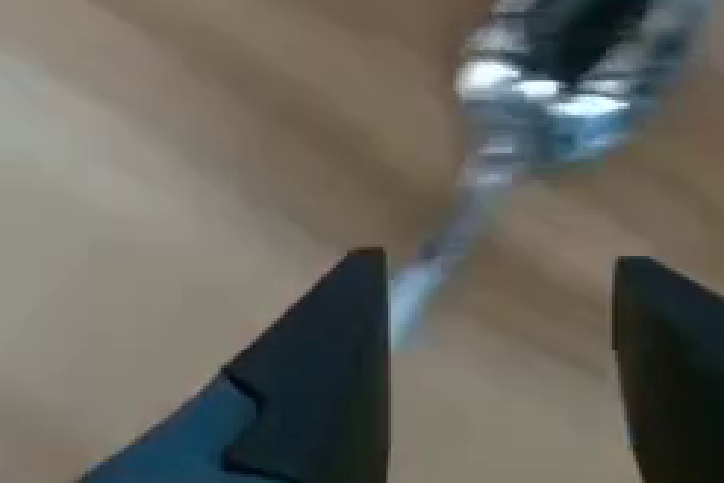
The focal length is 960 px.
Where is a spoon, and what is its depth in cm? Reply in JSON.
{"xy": [578, 48], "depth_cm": 17.3}
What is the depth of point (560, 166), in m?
0.180
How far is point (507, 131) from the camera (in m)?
0.179
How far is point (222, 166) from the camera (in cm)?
17.3
